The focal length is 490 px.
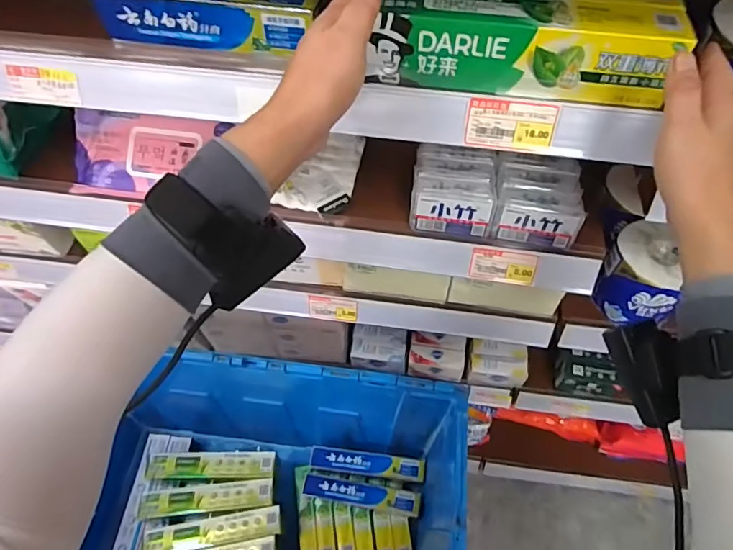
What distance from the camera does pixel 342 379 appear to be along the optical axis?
655 millimetres

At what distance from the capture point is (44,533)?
227mm

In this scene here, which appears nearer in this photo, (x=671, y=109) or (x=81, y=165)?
(x=671, y=109)

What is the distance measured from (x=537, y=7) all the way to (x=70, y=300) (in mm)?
361

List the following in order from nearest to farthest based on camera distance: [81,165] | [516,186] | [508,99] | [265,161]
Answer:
1. [265,161]
2. [508,99]
3. [516,186]
4. [81,165]

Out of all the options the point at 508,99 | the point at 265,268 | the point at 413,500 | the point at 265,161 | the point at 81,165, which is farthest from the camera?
the point at 413,500

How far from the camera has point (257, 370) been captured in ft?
2.233

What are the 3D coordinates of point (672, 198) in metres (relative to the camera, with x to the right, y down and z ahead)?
(0.196, -0.049, 0.310)

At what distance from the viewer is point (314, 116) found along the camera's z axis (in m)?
0.289

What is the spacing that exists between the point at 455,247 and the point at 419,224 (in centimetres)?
4.8

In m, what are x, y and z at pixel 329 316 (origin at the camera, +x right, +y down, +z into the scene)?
(-0.053, 0.059, 0.715)

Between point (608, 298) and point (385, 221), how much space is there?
32.9cm

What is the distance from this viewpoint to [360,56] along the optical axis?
290mm

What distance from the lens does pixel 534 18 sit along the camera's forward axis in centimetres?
34.8

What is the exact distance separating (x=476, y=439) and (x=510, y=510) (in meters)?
0.263

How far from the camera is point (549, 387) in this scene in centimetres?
90.7

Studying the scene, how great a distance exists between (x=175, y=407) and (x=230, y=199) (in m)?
0.716

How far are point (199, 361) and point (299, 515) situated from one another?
0.320 m

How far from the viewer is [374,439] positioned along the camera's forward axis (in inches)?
32.67

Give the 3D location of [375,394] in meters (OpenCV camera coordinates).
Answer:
(0.013, 0.166, 0.688)

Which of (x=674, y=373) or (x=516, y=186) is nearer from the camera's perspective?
(x=674, y=373)

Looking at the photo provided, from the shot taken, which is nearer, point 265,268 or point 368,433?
point 265,268

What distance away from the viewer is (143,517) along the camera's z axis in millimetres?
755
